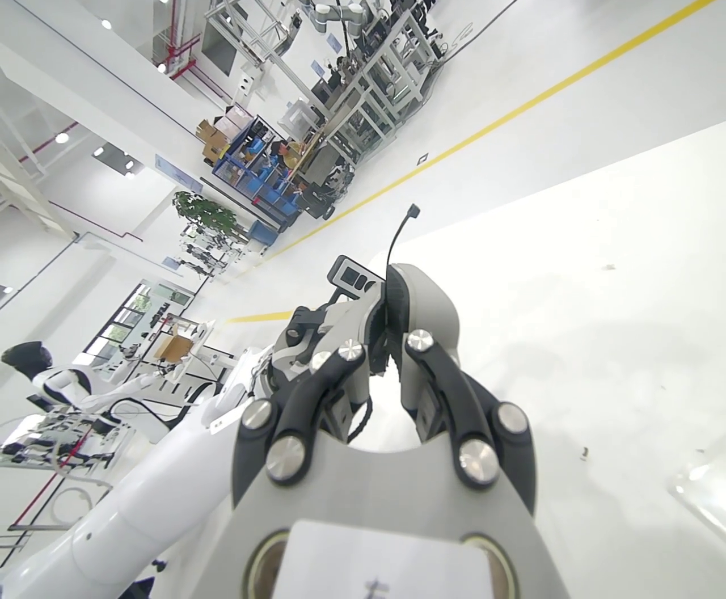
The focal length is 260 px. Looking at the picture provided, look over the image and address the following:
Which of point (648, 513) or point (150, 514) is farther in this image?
point (150, 514)

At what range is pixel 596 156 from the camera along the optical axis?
1215 millimetres

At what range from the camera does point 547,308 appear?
0.329 m

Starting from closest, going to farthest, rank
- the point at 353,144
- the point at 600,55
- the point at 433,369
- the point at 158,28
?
the point at 433,369, the point at 600,55, the point at 353,144, the point at 158,28

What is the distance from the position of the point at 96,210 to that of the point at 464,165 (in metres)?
6.895

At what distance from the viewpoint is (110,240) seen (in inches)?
198.54

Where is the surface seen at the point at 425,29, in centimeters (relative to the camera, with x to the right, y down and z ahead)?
(59.2, -368.0, 371.1)

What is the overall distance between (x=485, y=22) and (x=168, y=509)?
4817 millimetres

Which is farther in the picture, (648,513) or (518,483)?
(648,513)

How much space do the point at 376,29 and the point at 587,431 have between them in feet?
14.440

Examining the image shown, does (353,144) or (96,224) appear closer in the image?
(353,144)

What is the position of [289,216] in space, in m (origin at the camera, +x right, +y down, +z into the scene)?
(-1.930, -1.297, 5.119)

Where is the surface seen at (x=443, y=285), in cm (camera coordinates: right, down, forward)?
(11.0, 1.0, 47.9)

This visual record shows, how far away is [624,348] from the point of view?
258 mm

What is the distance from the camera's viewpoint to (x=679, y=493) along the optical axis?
0.624 feet

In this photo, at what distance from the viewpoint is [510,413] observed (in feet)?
0.235

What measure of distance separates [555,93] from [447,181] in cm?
83.9

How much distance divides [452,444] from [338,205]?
12.760 feet

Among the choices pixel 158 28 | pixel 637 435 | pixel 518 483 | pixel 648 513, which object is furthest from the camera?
pixel 158 28

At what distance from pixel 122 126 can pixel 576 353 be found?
5942 millimetres

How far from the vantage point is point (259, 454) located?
0.065 m

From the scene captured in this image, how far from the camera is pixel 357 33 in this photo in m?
3.079

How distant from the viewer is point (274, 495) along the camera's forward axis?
5.6cm
